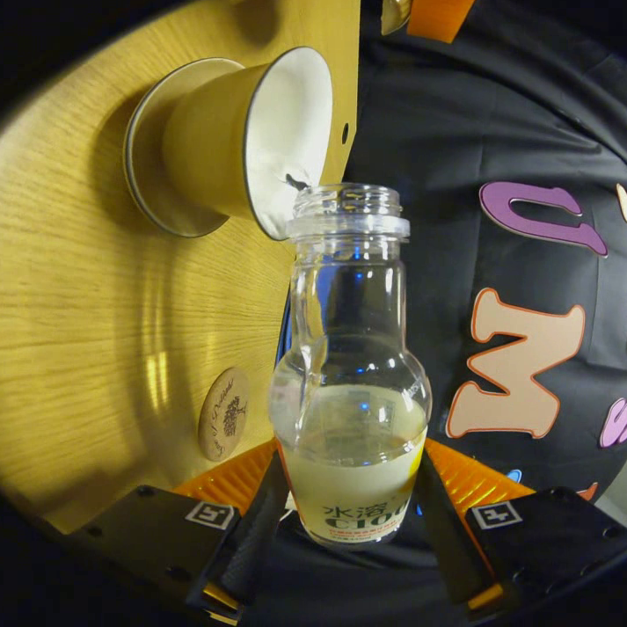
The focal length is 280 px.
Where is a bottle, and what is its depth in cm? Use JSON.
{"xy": [349, 388], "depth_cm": 8.8}
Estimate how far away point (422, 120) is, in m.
0.579
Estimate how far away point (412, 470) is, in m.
0.100
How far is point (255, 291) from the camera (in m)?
0.266
